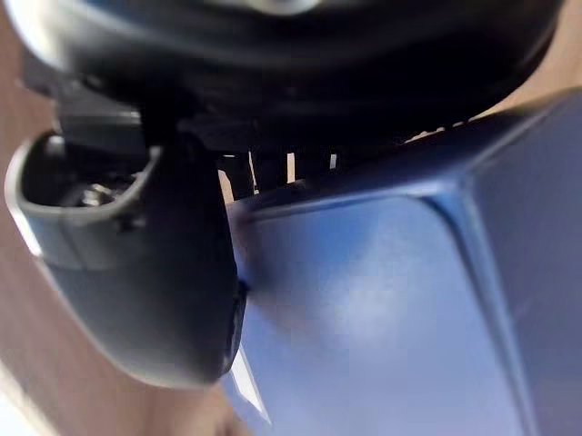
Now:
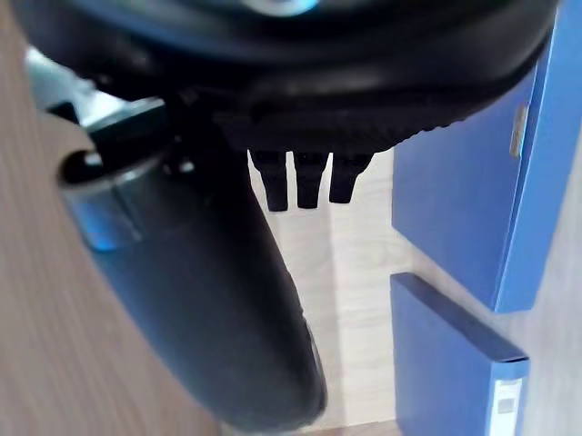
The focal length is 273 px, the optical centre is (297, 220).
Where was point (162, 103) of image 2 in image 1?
on the gripper
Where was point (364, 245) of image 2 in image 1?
hidden
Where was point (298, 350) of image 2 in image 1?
on the gripper
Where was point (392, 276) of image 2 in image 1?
hidden
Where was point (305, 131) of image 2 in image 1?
on the gripper
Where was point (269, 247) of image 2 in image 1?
on the gripper
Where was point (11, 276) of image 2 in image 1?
out of view
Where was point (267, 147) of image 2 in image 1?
on the gripper
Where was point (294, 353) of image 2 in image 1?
on the gripper
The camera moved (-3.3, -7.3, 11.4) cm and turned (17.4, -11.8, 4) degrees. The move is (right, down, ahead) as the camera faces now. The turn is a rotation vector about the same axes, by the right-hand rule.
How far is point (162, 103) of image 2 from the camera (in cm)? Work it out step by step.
Match in image 1: it moves with the camera, so can't triangulate
Depth ~ 4.3 cm
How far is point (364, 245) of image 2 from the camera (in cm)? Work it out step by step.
Match in image 1: hidden, so can't triangulate
Depth ~ 43.9 cm
